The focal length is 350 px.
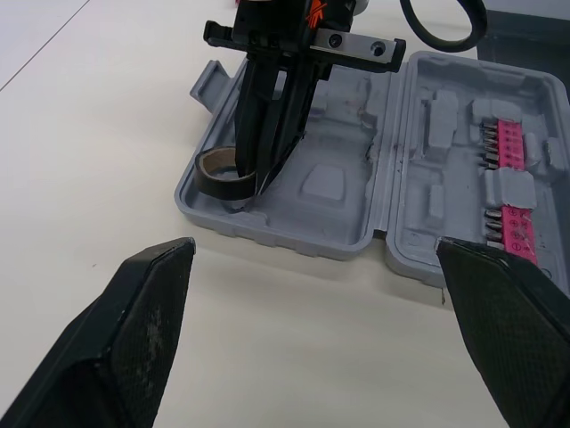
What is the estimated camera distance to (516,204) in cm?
20.9

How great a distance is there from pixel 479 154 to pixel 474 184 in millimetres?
27

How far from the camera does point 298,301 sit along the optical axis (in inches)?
7.94

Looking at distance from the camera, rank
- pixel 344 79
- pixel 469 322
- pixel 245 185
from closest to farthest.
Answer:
pixel 469 322, pixel 245 185, pixel 344 79

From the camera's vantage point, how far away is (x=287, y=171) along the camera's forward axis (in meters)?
0.240

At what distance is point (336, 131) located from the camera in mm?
260

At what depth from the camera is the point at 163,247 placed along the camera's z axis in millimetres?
90

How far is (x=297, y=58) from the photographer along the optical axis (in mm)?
172

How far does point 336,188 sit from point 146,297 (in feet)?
0.584

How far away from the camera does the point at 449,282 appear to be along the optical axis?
0.314 ft

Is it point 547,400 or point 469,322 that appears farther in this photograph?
point 469,322

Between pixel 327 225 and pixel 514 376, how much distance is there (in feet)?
0.503

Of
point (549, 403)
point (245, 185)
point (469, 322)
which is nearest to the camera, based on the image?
point (549, 403)

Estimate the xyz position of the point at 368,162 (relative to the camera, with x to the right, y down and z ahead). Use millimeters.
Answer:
(55, -35, 238)

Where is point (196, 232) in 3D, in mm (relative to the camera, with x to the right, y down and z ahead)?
(-56, 11, 224)

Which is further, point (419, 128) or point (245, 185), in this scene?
point (419, 128)

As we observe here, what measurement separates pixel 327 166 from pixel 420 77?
0.121m

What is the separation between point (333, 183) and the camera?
23.4 centimetres

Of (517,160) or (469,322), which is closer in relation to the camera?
(469,322)

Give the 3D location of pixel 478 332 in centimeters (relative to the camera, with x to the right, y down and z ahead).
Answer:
(4.5, 2.7, 8.2)

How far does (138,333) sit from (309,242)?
0.448ft

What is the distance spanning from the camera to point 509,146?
23.5 centimetres

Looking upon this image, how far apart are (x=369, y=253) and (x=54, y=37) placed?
0.365 meters
